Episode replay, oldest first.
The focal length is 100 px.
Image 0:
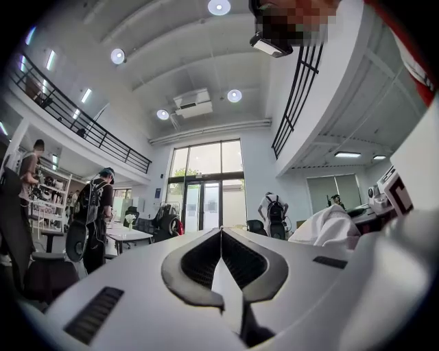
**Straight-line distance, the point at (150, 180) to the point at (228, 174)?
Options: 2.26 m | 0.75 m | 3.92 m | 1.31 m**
3.92 m

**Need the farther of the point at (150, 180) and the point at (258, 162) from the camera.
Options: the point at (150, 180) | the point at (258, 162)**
the point at (150, 180)

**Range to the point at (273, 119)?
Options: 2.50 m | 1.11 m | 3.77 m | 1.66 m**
3.77 m

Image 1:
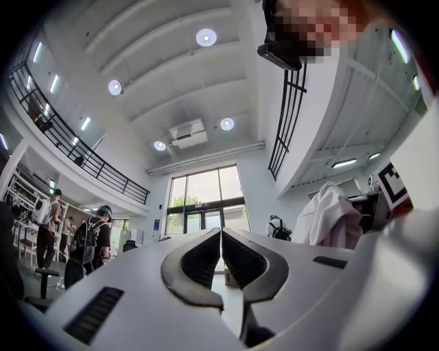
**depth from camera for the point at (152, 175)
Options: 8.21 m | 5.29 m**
5.29 m

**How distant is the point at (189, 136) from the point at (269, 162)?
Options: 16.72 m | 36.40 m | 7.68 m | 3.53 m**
3.53 m

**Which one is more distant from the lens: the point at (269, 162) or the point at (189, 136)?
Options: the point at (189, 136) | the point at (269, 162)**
the point at (269, 162)

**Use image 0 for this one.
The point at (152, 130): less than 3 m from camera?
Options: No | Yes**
No

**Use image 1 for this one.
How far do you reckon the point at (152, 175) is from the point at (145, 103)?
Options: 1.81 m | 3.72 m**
3.72 m

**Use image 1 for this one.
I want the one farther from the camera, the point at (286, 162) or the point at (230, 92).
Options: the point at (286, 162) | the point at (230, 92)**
the point at (230, 92)

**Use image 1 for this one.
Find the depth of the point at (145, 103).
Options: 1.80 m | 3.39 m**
3.39 m

